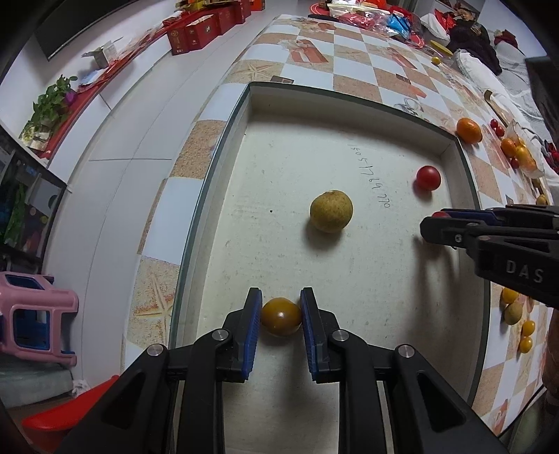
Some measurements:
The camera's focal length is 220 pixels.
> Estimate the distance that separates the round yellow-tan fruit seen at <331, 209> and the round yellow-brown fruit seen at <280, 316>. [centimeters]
6.6 cm
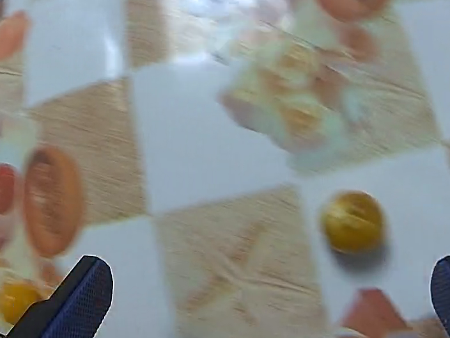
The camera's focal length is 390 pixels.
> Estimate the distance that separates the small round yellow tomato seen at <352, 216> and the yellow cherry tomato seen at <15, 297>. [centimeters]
15.2 cm
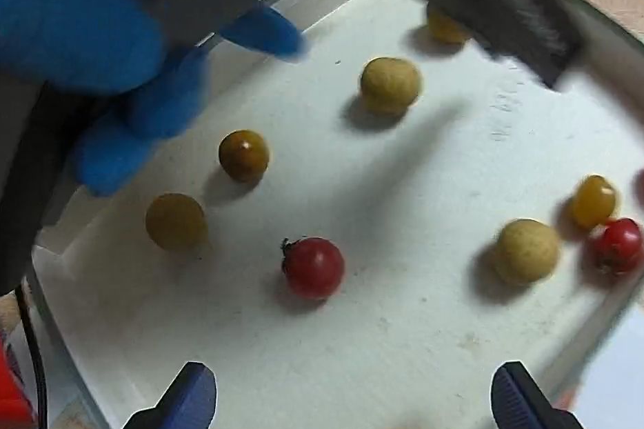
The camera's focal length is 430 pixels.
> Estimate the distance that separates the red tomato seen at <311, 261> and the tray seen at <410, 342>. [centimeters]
4.9 cm
